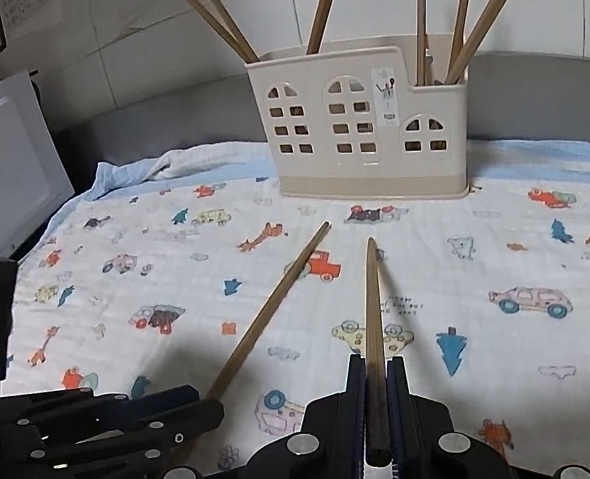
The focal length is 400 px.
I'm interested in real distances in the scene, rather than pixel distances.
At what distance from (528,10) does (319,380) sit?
1.391 feet

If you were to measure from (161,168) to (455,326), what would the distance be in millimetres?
477

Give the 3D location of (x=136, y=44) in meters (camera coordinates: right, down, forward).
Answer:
(-0.248, -0.288, 0.508)

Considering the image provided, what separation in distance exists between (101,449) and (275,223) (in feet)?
0.88

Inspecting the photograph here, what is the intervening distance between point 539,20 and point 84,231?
2.020ft

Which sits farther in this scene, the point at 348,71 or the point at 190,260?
the point at 190,260

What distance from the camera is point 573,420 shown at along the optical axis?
0.489 feet

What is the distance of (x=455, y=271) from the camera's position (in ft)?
0.86

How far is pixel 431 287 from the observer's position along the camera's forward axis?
0.26m

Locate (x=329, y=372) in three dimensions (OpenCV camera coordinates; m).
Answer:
(0.019, 0.078, 0.225)

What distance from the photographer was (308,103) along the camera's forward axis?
339 millimetres

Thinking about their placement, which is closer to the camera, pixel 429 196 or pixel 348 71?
pixel 348 71

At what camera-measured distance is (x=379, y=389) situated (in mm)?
113

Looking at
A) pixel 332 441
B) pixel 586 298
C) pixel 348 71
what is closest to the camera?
pixel 332 441

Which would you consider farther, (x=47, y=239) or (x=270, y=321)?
(x=47, y=239)

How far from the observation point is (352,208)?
36.3 cm

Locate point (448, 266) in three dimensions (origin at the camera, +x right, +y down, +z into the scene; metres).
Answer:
(0.110, 0.019, 0.269)

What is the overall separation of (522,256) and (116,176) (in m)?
0.57

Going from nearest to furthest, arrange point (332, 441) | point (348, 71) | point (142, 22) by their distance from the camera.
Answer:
point (332, 441) → point (348, 71) → point (142, 22)

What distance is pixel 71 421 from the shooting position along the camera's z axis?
172 millimetres

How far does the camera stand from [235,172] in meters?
0.49

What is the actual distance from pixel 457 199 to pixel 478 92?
147 mm

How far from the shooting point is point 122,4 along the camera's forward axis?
0.47 metres
